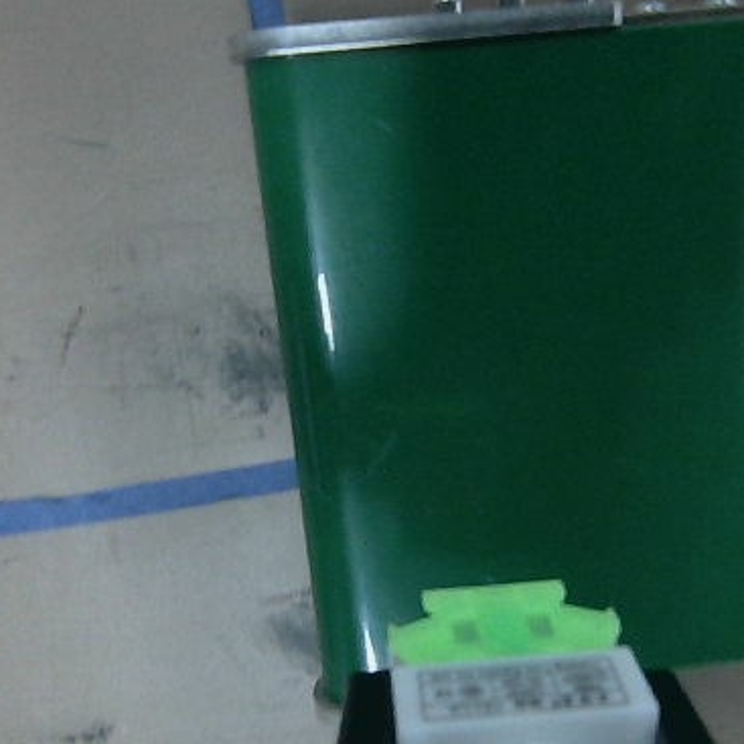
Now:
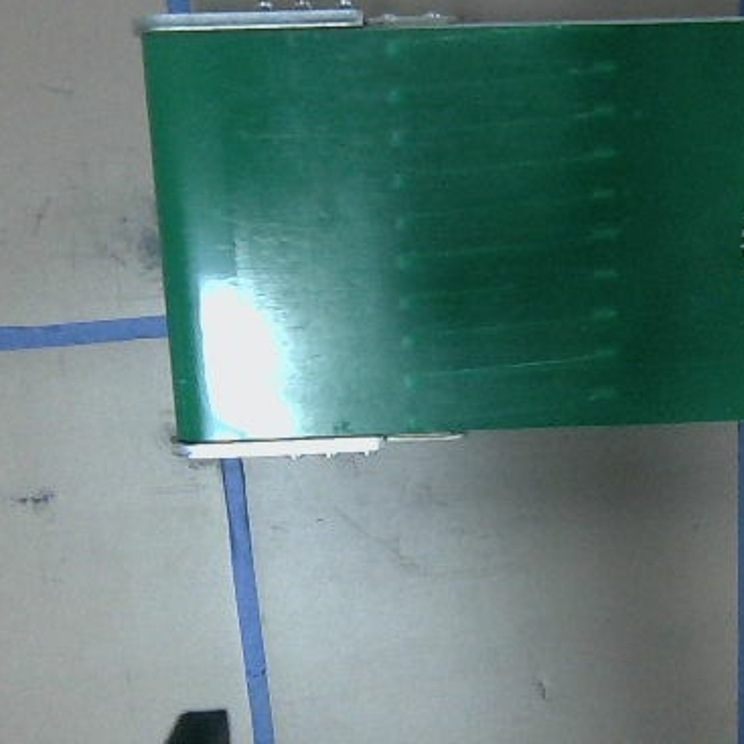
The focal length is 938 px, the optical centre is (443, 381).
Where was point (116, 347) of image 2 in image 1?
[194, 515]
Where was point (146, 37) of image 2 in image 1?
[255, 63]
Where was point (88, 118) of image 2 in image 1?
[133, 184]
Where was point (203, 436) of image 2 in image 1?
hidden
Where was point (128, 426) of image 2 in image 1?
[217, 624]
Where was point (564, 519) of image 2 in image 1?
out of view
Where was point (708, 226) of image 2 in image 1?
out of view
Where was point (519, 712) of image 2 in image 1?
out of view
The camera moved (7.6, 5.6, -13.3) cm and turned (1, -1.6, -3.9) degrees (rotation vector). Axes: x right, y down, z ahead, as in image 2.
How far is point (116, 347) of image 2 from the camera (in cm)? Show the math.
Same point in image 1: (194, 515)
Lens distortion: small
Corrected for the turn = (194, 515) rotated by (-1, 1.6, 3.9) degrees = (212, 514)
Parallax in y = 514 − 347 = 167 px
Pixels from centre = 514 − 381 = 133 px
Depth = (focal length × move down − pixels from centre × move ahead) / parallax = (938 × 5.6 − 133 × (-13.3)) / 167 = (5252.8 − (-1768.9)) / 167 = 7021.7 / 167 = 42.0 cm
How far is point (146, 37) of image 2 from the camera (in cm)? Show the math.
Same point in image 1: (255, 63)
Lens distortion: small
Corrected for the turn = (255, 63) rotated by (-1, 1.6, 3.9) degrees = (304, 72)
Parallax in x = 304 − 146 = 158 px
Pixels from centre = 304 − 443 = -139 px
Depth = (focal length × move right − pixels from centre × move ahead) / parallax = (938 × 7.6 − (-139) × (-13.3)) / 158 = (7128.8 − 1848.7) / 158 = 5280.1 / 158 = 33.4 cm
